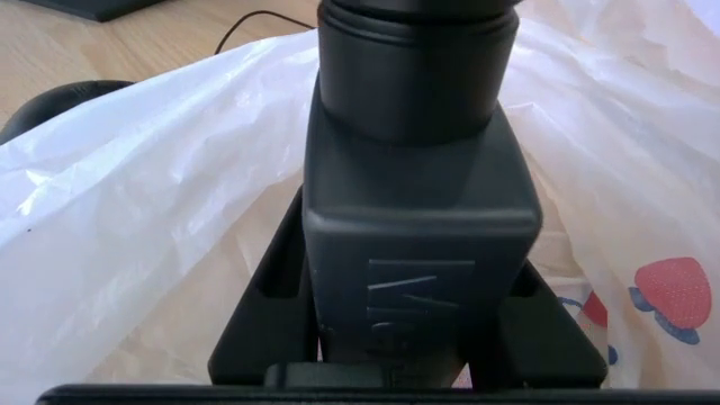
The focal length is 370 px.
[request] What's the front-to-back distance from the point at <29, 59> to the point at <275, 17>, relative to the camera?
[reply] I'd say 2.8 inches.
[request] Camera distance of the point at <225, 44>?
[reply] It's about 10.2 inches away.
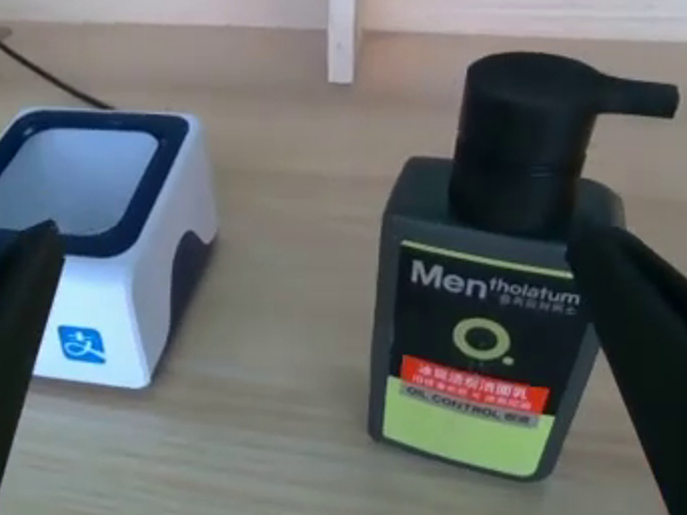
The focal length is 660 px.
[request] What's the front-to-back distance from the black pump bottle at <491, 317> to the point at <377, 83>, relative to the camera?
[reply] I'd say 10.3 inches.
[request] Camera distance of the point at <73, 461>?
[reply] It's about 8.9 inches away.
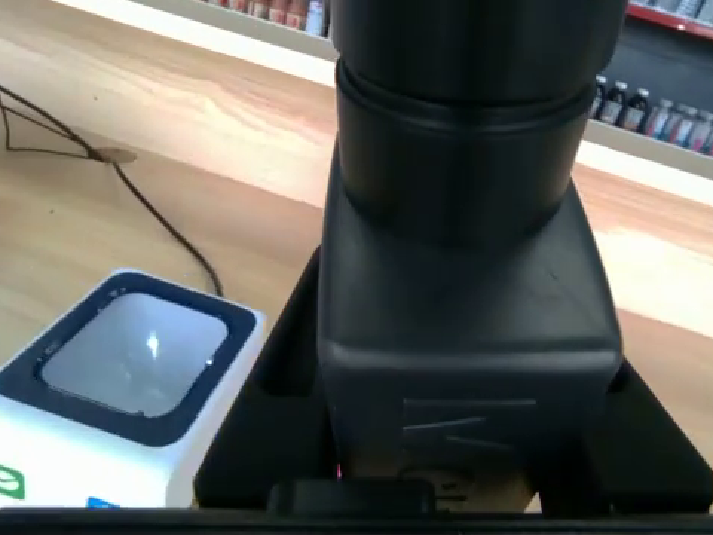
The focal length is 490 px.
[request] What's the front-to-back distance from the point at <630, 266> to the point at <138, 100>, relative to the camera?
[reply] I'd say 3.0 inches.
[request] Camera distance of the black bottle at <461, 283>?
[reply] It's about 2.6 inches away.
